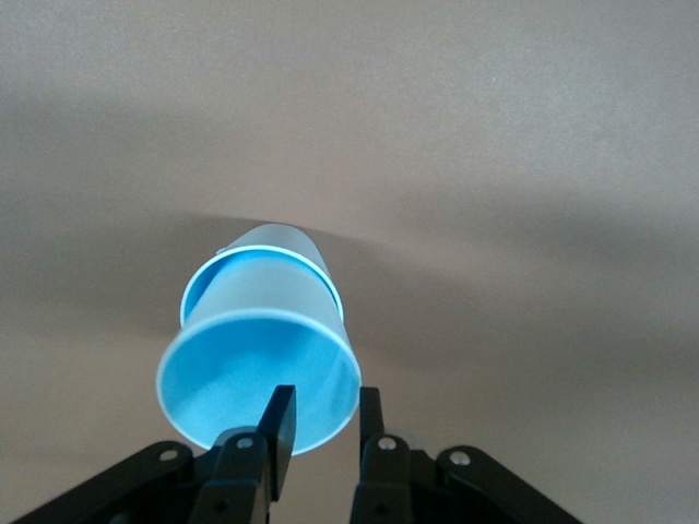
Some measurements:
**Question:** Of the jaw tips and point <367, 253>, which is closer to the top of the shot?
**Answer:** point <367, 253>

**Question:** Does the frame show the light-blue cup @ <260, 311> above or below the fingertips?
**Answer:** above

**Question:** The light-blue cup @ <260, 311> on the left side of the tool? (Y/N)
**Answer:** Y

